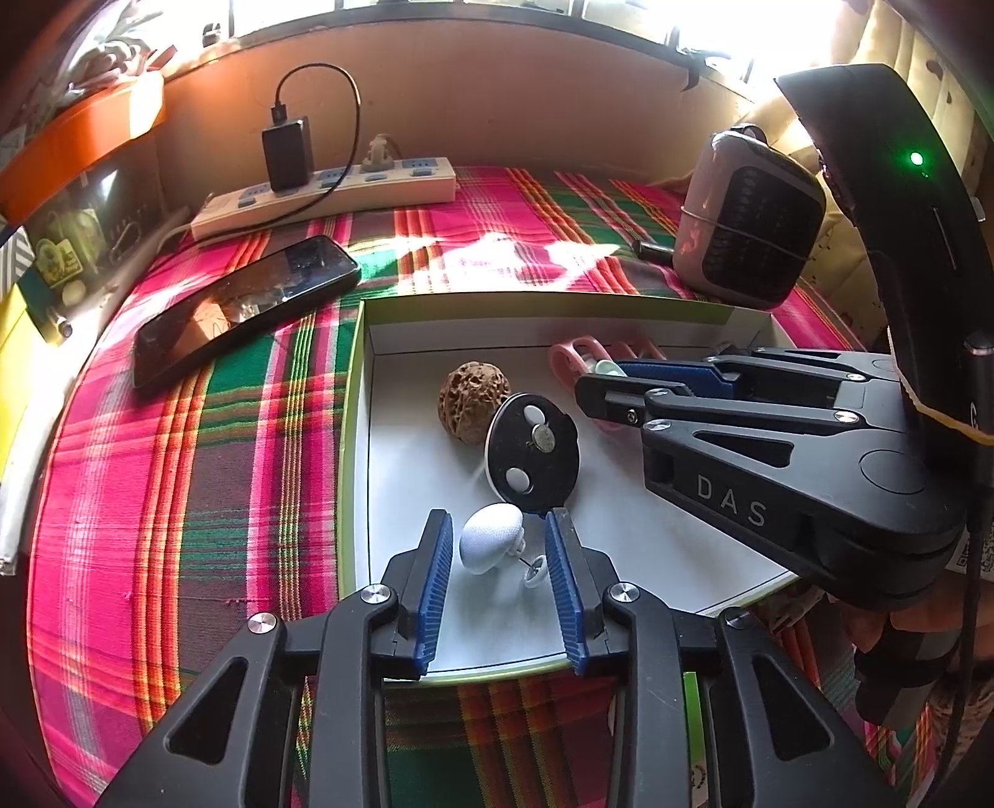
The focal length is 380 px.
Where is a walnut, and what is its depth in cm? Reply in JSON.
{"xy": [470, 403], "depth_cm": 13.8}
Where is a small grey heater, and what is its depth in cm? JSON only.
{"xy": [746, 217], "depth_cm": 19.4}
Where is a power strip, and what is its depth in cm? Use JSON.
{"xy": [389, 191], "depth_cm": 27.7}
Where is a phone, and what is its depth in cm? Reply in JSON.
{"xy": [242, 304], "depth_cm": 18.3}
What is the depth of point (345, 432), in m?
0.11
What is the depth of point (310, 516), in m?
0.13
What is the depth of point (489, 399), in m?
0.14
